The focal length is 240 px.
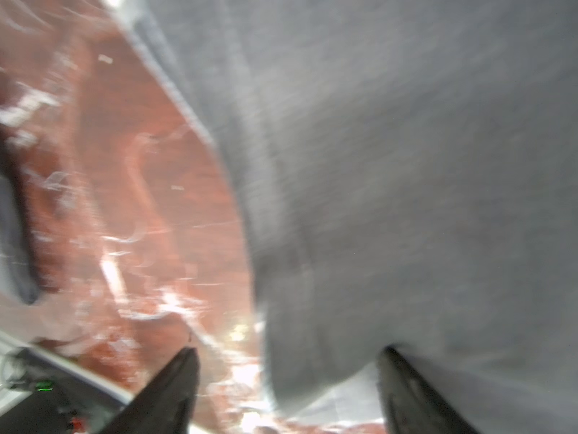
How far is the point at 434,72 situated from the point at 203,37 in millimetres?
90

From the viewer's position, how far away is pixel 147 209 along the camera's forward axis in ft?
0.484

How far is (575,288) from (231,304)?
14.2 cm

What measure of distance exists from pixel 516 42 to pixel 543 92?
15 mm

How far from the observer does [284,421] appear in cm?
14.8

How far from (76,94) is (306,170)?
152mm

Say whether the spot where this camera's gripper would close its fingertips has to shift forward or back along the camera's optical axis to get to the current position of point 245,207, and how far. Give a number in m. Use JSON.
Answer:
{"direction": "forward", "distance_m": 0.024}

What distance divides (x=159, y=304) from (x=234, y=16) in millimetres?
165

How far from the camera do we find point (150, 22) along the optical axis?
11.2 centimetres

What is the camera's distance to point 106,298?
0.643 feet

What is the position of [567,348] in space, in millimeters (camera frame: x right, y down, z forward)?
(92, 41, 81)

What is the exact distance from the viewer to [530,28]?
0.066 m

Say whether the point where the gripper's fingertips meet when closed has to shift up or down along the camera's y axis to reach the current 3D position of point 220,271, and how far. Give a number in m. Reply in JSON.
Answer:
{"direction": "up", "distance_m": 0.022}

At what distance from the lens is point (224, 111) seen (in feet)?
0.357

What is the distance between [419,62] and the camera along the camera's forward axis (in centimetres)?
7.6

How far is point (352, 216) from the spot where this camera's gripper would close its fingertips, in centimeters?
5.8

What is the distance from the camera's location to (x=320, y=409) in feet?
0.422

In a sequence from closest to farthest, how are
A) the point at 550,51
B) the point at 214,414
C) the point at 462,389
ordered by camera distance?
the point at 550,51
the point at 462,389
the point at 214,414

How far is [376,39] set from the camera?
7.8 cm

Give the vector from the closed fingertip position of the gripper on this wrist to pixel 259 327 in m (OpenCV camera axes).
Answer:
(-0.016, 0.006, 0.040)

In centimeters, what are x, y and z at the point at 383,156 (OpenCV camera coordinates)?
(3.4, -2.0, 8.9)

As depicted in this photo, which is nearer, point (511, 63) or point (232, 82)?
point (511, 63)

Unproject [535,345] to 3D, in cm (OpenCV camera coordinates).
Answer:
(8.5, 4.1, 8.4)

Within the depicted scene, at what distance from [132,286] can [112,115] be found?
0.109m

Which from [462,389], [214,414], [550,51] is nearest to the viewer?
[550,51]

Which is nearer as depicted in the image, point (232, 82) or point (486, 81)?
point (486, 81)
